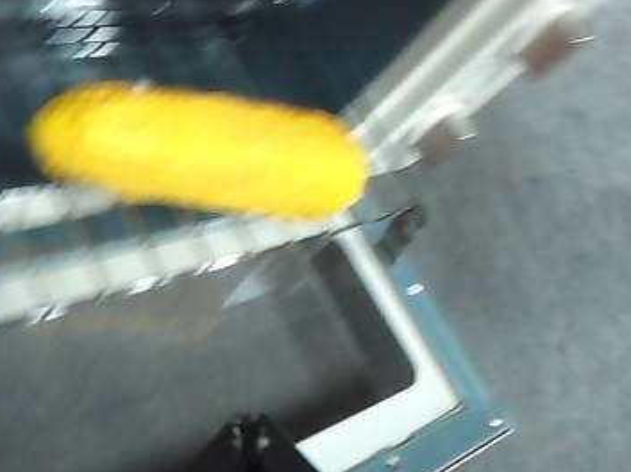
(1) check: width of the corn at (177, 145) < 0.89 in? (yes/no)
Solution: No.
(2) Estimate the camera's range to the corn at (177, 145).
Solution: ~0.297 m.
